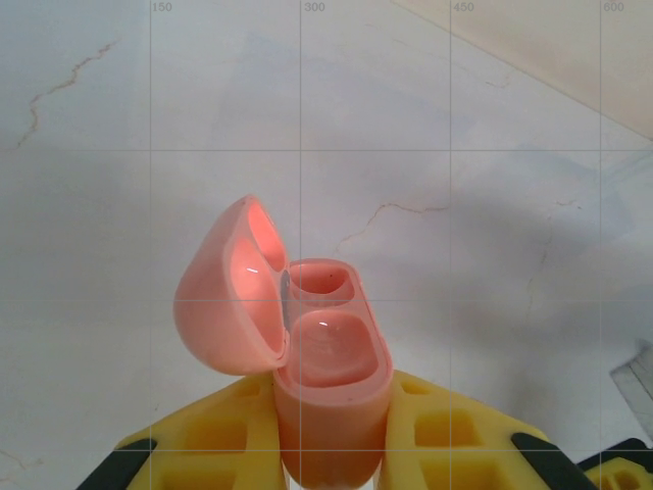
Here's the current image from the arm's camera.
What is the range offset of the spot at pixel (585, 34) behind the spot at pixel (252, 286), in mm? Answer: 477 mm.
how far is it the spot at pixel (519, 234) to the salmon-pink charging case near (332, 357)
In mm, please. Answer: 354 mm.
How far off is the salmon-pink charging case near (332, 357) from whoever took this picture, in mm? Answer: 76 mm.
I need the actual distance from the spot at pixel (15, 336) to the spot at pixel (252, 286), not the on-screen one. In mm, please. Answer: 148 mm.
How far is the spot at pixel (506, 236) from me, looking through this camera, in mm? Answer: 365 mm.
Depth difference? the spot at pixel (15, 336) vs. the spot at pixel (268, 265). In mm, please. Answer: 75 mm.
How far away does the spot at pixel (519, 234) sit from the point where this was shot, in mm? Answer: 378 mm.
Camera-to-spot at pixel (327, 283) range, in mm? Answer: 101 mm.
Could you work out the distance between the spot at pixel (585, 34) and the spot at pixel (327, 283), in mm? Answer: 653 mm.
